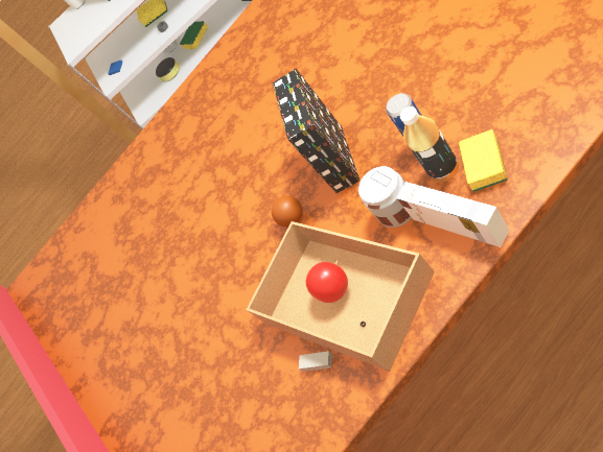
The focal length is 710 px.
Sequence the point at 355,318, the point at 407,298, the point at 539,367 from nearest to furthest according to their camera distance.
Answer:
the point at 407,298 < the point at 355,318 < the point at 539,367

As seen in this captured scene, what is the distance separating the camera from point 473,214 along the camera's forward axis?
1.20m

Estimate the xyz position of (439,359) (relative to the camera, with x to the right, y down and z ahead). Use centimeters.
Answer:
(39.7, 38.5, 202.3)

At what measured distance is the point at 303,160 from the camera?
1.59 m

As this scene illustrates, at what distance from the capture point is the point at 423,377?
2.02 m

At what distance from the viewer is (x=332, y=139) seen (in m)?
1.43

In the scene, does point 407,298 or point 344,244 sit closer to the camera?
point 407,298

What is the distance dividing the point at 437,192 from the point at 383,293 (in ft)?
0.70

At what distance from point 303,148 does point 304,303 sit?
0.30 meters

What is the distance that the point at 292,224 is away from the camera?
1414 millimetres

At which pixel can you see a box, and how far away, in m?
[315,132], 1.346 m

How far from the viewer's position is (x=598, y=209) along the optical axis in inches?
78.86

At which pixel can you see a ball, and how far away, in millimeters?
(286, 211), 1463 millimeters

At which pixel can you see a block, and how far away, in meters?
(316, 361), 1.298 meters

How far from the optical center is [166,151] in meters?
1.87

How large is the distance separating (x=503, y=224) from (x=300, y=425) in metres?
0.51

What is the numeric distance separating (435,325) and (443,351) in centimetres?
84.0

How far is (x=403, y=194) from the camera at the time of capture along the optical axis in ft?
4.25

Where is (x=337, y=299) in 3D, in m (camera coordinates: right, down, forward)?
(0.067, 0.137, 1.320)

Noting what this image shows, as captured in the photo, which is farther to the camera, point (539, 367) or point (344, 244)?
point (539, 367)
